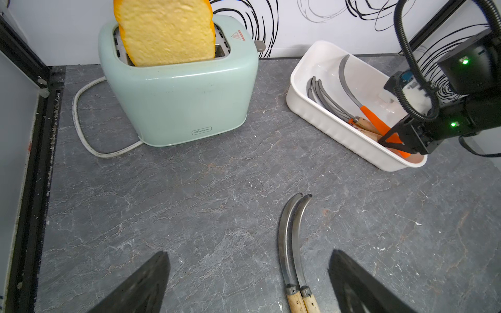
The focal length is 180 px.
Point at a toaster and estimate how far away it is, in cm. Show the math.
Location: (183, 102)
Endpoints: (110, 85), (255, 76)
Size in pixels = √((255 − 110)² + (85 − 76)²) = 145 px
Physical size ≈ 20.5 cm
Depth = focal length × physical size / size in pixels = 180 × 20.5 / 145 = 25.4 cm
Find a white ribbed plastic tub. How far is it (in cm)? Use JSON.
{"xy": [319, 63], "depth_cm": 53.9}
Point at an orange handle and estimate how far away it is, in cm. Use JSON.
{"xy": [383, 128], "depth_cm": 41.7}
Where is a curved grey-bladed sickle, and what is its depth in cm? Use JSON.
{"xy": [284, 229], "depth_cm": 33.0}
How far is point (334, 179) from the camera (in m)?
0.41
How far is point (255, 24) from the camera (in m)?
0.48
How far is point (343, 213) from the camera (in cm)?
37.6
